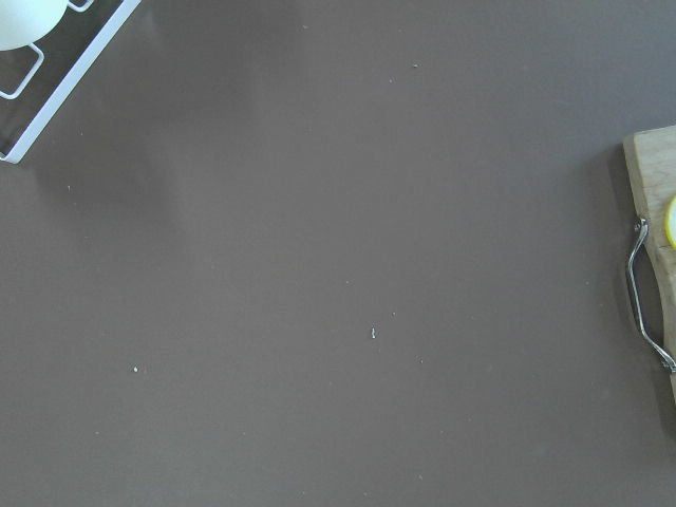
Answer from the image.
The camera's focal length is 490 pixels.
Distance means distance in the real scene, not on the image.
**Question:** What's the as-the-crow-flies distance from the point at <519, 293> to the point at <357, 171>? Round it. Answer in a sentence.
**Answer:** The real-world distance between the point at <519, 293> and the point at <357, 171> is approximately 0.15 metres.

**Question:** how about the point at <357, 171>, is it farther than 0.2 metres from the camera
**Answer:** Yep.

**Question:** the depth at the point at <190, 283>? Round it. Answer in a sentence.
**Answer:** The z-distance from the camera to the point at <190, 283> is 0.38 metres.

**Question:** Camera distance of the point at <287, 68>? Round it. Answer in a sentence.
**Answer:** From where the picture was taken, the point at <287, 68> is about 0.38 metres away.

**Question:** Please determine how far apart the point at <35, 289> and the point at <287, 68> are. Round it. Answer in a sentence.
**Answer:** As the crow flies, the point at <35, 289> to the point at <287, 68> is 0.26 metres.

